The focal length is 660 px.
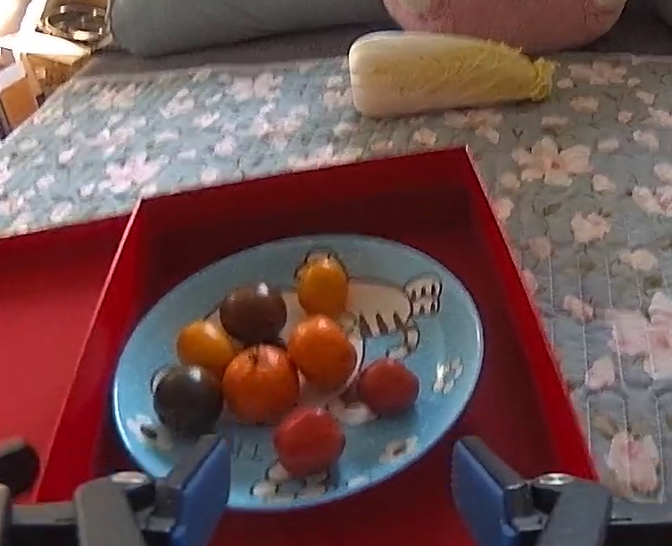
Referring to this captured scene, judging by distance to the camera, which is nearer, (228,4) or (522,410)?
(522,410)

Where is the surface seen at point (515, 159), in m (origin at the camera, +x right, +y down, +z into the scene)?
(0.151, -0.097, 0.542)

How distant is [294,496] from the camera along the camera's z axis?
0.994ft

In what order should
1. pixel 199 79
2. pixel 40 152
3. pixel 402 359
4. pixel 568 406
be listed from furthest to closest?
pixel 199 79, pixel 40 152, pixel 402 359, pixel 568 406

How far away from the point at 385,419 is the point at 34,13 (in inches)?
82.65

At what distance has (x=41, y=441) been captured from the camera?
362 millimetres

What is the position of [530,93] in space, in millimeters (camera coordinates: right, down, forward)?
(189, -176, 614)

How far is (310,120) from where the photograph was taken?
2.207 feet

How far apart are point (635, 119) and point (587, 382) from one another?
338 mm

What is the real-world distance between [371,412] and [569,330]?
134mm

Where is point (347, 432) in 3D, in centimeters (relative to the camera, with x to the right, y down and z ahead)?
(0.6, 8.2, 33.8)

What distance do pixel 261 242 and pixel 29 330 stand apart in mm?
185

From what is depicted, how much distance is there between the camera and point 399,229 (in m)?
0.47

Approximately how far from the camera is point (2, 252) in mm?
519

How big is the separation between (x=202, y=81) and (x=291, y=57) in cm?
12.0

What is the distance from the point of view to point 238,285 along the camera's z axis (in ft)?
1.41

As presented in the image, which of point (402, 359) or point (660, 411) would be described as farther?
point (402, 359)

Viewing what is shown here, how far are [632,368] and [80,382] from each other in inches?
11.76

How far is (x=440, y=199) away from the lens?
1.506 feet

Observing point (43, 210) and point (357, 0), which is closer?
point (43, 210)

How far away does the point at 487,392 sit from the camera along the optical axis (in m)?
0.34

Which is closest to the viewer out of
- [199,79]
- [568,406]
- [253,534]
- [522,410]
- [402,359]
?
[568,406]

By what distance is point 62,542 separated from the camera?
0.08 meters
